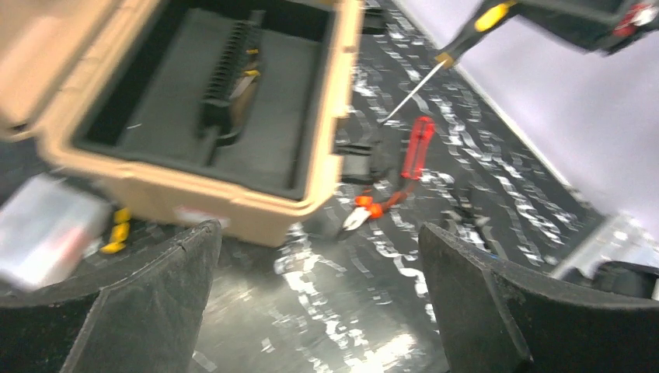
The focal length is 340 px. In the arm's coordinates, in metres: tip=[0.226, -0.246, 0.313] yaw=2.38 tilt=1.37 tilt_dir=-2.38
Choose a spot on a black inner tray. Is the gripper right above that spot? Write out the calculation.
Black inner tray: at (138, 127)
Where the gripper would land: (264, 317)
Error right in the image ~ -0.152 m
Error up in the image ~ 0.164 m
Image right, in the arm's axes = (cos(yaw), sin(yaw)) = (cos(2.38), sin(2.38)) = (-0.724, 0.690)
Image up, in the arm's axes = (-sin(yaw), cos(yaw)) = (-0.690, -0.724)
Move = error right * image right + error up * image up = -0.152 * (-0.724, 0.690) + 0.164 * (-0.690, -0.724) = (-0.003, -0.224) m
Target = tip + move = (0.226, -0.246) + (-0.003, -0.224) = (0.223, -0.470) m
Length of the move = sqrt((-0.003)**2 + (-0.224)**2) = 0.224 m
Lined up (within 0.02 m)? 0.224 >= 0.02, so no
